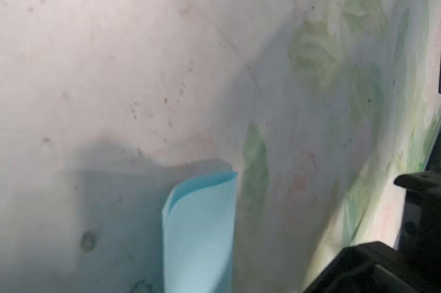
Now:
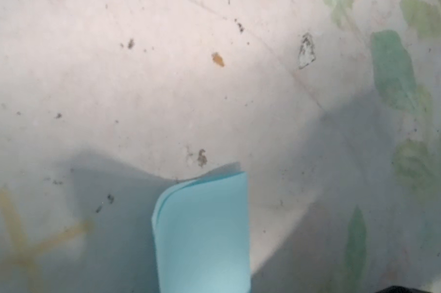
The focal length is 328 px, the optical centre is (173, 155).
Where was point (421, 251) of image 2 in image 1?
[328, 147]
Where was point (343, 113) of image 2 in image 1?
out of view
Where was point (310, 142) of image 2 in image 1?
[169, 53]
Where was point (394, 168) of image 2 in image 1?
[292, 61]
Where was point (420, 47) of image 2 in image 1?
out of view
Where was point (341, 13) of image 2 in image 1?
out of view
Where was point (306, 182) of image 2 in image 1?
[173, 111]
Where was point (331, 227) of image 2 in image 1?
[220, 158]
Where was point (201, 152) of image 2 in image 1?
out of view
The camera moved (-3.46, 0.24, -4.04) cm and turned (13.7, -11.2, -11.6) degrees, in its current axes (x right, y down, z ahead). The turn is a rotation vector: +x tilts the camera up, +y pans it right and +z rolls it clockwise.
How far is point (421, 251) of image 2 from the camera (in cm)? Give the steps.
In image 1: (328, 147)
Lens distortion: small, but non-square pixels can throw off triangulation
Estimated depth ≈ 18.4 cm
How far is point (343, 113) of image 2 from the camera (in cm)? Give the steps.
In image 1: out of view, so can't triangulate
Estimated depth ≈ 13.7 cm
